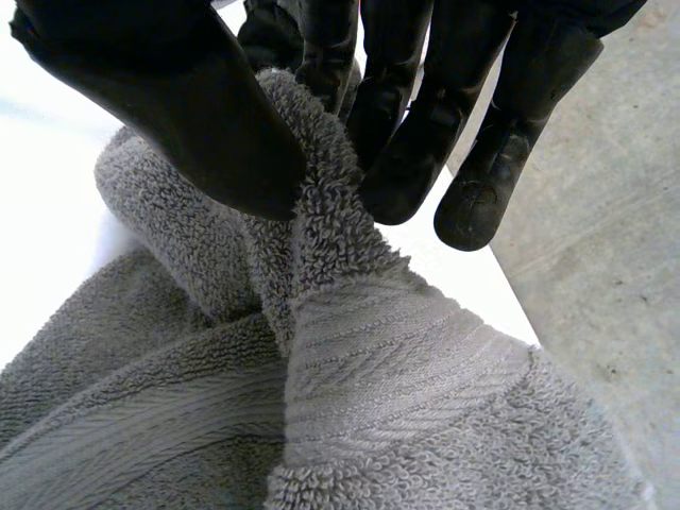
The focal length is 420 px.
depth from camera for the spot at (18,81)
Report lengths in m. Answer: 0.471
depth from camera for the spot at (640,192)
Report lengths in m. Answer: 0.638
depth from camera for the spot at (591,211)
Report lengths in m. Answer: 0.683
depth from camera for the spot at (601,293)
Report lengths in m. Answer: 0.650
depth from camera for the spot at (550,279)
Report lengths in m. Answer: 0.710
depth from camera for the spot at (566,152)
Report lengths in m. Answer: 0.729
